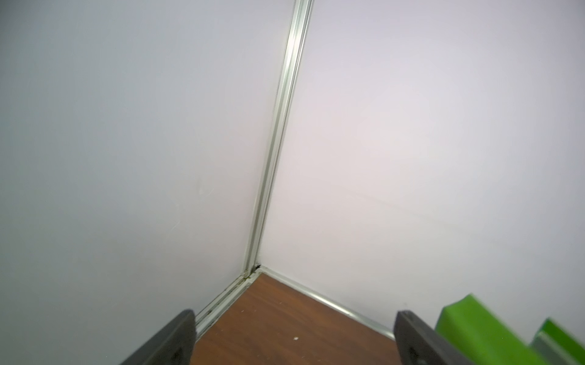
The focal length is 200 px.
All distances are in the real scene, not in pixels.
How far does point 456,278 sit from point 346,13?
61.7cm

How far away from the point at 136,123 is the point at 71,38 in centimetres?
8.0

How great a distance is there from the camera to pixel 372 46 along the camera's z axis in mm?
446

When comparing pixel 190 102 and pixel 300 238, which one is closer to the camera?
pixel 190 102

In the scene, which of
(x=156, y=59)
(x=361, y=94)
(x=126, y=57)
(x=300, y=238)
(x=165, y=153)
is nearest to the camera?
(x=126, y=57)

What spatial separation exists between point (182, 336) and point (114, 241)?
25.8 centimetres

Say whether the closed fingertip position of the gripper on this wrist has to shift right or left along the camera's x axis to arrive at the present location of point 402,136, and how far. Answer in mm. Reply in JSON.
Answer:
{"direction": "right", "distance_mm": 246}

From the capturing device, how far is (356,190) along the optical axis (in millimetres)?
518

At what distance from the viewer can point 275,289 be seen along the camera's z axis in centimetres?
53.6

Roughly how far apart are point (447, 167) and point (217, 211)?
0.498 m

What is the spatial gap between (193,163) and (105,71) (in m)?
0.152

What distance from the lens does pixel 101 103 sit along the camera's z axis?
20.6 centimetres

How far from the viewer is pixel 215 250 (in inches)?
18.24

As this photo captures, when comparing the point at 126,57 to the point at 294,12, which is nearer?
the point at 126,57

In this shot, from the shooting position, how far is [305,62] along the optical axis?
1.664 ft

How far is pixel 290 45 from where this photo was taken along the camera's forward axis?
1.621 ft

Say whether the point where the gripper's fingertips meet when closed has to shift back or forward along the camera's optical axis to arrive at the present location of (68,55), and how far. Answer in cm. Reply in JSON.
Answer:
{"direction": "forward", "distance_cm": 8.1}

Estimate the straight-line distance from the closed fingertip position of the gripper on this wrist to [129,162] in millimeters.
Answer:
265

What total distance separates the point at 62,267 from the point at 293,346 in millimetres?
374

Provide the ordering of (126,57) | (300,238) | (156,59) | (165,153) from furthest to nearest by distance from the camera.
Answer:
(300,238)
(165,153)
(156,59)
(126,57)

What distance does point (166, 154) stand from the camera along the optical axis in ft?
0.948

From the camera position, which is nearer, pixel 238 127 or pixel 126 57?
pixel 126 57

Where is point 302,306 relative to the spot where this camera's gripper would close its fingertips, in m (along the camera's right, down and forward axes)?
(0.024, 0.202, 0.408)

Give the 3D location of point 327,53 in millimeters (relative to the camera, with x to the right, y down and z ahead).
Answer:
(84, -317, 486)

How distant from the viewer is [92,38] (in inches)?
7.37

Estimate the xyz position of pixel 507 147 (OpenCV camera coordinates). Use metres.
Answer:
(0.415, -0.091, 0.394)

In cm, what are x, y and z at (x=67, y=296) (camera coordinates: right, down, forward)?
(-25.5, 10.6, 23.1)
